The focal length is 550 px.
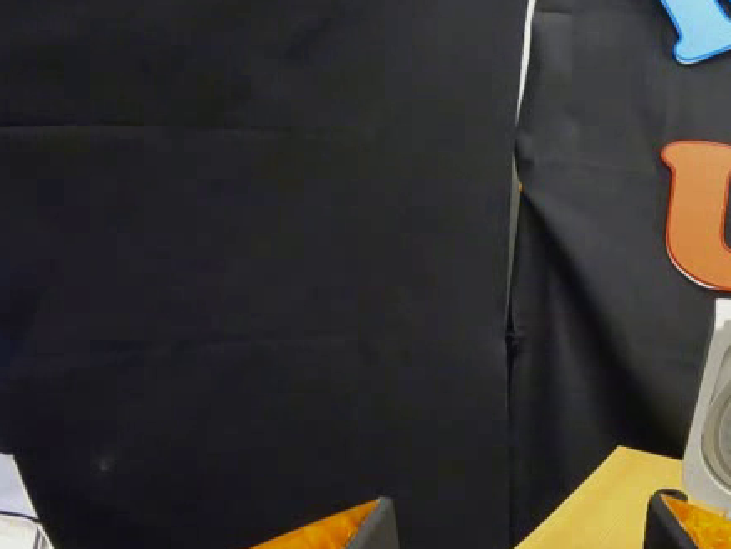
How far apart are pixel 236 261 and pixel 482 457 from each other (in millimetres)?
690

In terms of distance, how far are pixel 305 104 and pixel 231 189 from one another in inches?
6.77

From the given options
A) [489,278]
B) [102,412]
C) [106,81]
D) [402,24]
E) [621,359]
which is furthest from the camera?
[489,278]

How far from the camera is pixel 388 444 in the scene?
3.003 ft

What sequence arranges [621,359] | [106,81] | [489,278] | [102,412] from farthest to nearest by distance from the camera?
[489,278] > [621,359] > [102,412] > [106,81]

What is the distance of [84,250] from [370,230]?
1.431ft

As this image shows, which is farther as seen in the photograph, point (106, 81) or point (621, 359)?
point (621, 359)

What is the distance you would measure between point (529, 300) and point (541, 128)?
1.272ft

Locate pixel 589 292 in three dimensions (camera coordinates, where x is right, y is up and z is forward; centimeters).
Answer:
(40.9, -3.7, 91.7)

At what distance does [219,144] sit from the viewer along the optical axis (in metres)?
0.685

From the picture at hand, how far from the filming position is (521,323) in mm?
1014

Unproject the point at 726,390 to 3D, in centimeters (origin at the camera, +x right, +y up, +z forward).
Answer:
(28.3, -11.0, 34.7)

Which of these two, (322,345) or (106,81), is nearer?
(106,81)

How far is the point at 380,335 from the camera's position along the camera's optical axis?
0.874m

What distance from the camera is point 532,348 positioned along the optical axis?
3.293ft

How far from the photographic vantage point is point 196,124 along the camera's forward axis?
2.173 feet

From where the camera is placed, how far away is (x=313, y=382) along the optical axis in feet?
2.693

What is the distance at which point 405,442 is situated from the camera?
0.934 metres

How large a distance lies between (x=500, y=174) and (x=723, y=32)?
537 millimetres

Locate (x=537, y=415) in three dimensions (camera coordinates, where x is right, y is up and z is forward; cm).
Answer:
(33.6, -32.9, 100.7)

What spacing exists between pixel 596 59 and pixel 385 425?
2.872 feet

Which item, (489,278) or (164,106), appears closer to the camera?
(164,106)

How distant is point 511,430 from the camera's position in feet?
3.439
